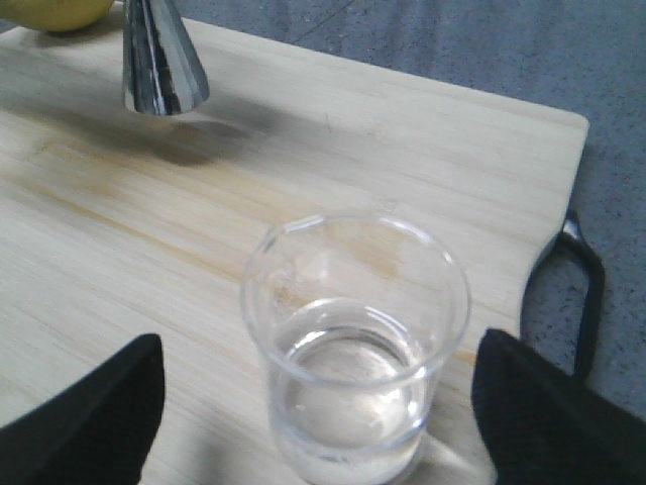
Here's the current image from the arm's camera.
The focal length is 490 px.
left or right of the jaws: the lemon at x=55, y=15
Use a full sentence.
To line up with the lemon at x=55, y=15, the gripper must shift left.
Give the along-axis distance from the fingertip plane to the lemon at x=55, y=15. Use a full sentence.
Counting only the direction the gripper points, the lemon at x=55, y=15 is ahead of the jaw tips by 247 millimetres.
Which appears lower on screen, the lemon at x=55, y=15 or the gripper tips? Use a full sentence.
The gripper tips are lower in the photo.
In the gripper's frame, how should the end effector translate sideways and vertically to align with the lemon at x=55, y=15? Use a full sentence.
Aligning the claw with the lemon at x=55, y=15 in the gripper's own frame takes 169 millimetres to the left and 88 millimetres up.
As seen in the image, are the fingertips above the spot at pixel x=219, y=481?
Yes.
